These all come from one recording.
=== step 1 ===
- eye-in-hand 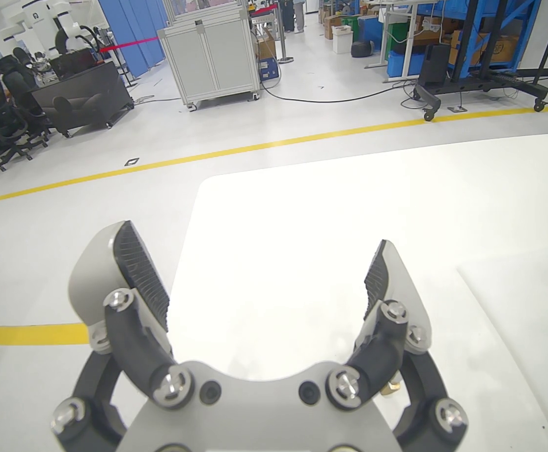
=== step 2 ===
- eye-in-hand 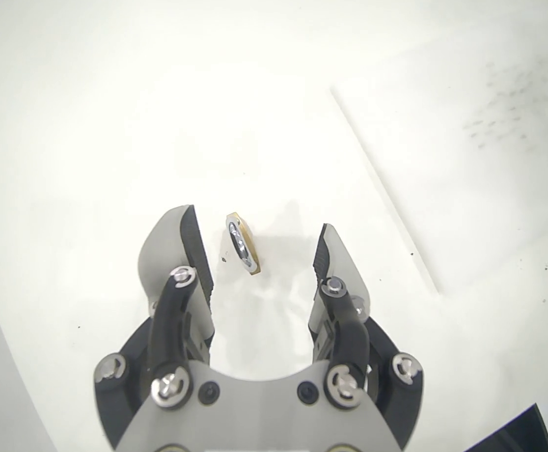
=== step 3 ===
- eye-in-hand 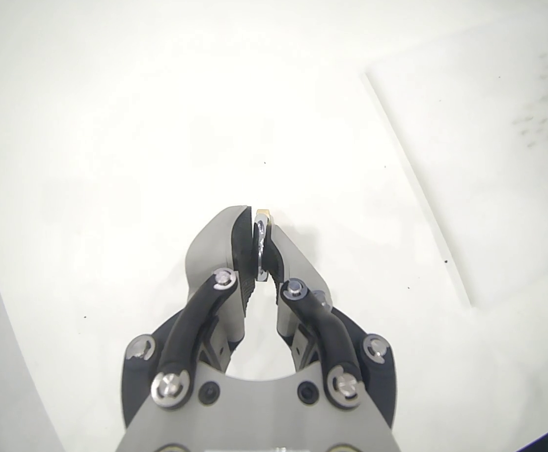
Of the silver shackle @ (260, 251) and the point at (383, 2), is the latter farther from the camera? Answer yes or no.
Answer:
Yes.
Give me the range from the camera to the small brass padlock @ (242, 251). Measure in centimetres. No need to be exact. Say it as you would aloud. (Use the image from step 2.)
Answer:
Seventeen centimetres.
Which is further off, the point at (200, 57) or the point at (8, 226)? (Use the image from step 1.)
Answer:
The point at (200, 57).
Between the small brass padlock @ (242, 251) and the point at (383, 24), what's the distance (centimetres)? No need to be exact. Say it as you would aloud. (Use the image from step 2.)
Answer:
Twenty-four centimetres.
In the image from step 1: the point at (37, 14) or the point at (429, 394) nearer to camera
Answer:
The point at (429, 394).
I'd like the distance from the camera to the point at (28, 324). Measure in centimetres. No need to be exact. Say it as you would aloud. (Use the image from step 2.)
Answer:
Eighteen centimetres.
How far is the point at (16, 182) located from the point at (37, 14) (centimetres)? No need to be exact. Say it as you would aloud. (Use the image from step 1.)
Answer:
One hundred ninety-seven centimetres.
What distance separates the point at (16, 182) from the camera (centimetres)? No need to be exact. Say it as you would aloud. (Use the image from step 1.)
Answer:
Two hundred thirty-one centimetres.
